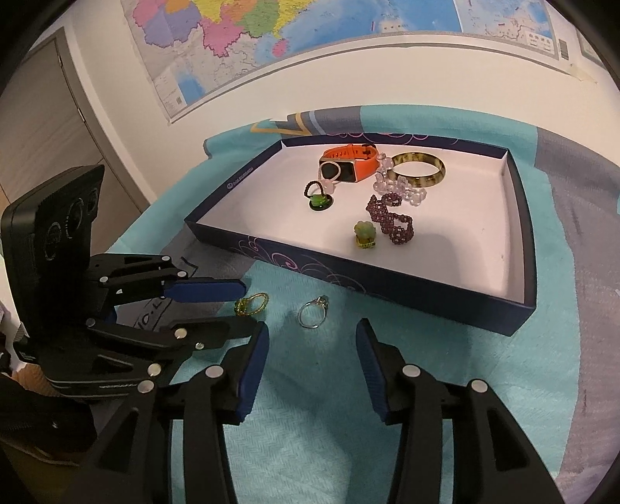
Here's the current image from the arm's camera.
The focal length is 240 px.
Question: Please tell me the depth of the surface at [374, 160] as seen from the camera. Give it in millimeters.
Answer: 216 millimeters

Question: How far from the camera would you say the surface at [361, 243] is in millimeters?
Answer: 166 millimeters

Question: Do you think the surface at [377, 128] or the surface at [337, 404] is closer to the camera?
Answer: the surface at [337, 404]

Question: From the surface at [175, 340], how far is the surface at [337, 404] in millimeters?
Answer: 89 millimeters

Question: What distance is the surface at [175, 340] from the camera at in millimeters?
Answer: 103 millimeters

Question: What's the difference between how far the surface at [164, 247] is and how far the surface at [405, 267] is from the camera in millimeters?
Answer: 128 millimeters

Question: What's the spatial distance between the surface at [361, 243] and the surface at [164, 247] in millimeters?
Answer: 257 millimeters

